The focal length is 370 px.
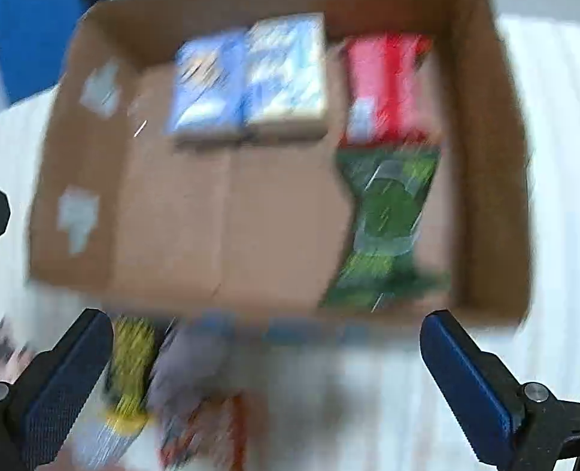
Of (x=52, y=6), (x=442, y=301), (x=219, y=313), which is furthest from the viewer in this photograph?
(x=52, y=6)

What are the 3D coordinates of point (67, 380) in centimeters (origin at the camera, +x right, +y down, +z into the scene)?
(-4.9, 3.4, 6.7)

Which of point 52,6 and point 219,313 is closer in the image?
point 219,313

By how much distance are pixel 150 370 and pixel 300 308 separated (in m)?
0.158

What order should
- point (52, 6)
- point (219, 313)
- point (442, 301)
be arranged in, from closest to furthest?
1. point (219, 313)
2. point (442, 301)
3. point (52, 6)

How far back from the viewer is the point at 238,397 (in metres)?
0.308

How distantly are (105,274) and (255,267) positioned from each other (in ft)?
0.532

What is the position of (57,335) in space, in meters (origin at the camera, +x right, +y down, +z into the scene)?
(-0.260, 0.120, 0.347)

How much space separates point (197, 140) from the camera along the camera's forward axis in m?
0.317

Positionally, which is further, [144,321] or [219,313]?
[144,321]

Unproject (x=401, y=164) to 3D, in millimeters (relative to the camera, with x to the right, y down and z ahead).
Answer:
(87, -54, 274)

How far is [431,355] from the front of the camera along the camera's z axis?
0.097m

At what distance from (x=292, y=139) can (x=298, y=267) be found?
0.108m

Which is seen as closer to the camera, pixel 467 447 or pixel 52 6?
pixel 467 447

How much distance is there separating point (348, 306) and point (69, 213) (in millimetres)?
258

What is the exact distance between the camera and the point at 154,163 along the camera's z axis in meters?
0.329

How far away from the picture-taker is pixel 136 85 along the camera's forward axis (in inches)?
13.90

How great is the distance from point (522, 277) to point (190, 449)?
32.4cm

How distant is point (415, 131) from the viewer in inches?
10.97

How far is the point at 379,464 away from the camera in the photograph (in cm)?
28.0

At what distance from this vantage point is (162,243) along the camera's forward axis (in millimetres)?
325

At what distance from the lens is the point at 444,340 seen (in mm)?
89

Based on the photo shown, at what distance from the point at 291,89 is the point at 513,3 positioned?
4.107ft
